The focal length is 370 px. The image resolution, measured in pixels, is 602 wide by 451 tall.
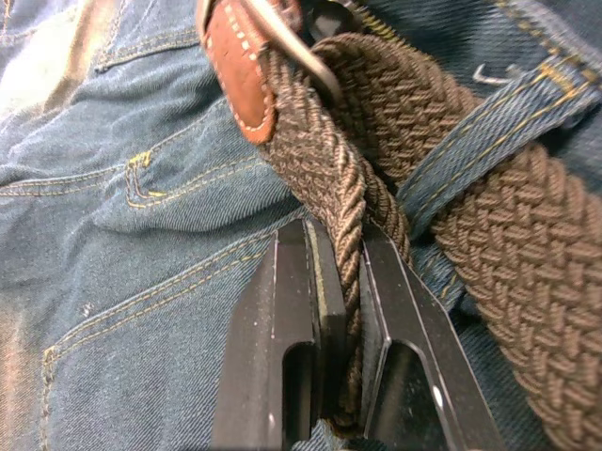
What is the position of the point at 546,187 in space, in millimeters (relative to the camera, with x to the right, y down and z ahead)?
(49, -7, 73)

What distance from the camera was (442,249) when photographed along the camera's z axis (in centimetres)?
9.2

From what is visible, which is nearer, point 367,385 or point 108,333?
point 367,385

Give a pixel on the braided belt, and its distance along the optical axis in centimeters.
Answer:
[329,178], 7.9 centimeters

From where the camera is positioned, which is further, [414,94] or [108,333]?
[108,333]

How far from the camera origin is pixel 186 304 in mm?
154

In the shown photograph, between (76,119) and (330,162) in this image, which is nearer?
(330,162)

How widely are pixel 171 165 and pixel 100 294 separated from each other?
0.246 feet

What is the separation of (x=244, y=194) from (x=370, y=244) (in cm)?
8.0

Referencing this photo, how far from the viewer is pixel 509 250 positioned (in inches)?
3.01

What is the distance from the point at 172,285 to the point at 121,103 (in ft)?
0.45

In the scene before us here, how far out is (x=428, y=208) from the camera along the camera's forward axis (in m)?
0.09

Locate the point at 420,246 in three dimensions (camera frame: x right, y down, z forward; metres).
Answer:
(0.032, 0.006, 0.097)

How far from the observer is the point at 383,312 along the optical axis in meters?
0.06

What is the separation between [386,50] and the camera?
0.292 ft

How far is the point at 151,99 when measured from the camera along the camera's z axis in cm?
21.8

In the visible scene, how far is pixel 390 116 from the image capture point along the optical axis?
0.311ft

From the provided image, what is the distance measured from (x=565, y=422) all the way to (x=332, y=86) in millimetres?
82
